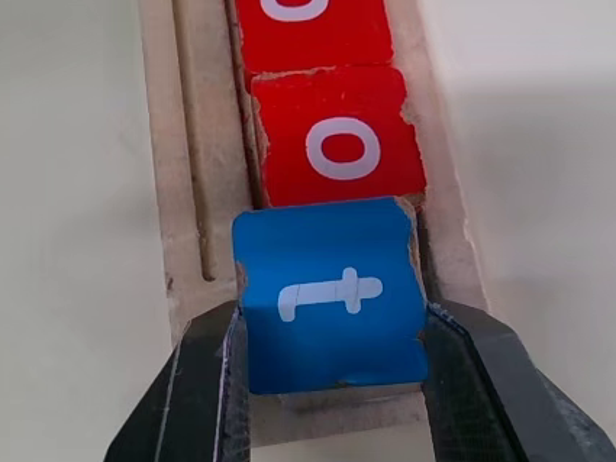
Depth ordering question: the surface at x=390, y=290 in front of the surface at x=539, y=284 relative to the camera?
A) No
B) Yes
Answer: B
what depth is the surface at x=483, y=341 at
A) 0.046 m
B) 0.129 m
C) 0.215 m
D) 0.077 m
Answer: D
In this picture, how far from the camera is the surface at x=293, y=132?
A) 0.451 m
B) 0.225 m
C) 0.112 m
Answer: C
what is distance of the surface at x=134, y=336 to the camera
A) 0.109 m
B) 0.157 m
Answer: A
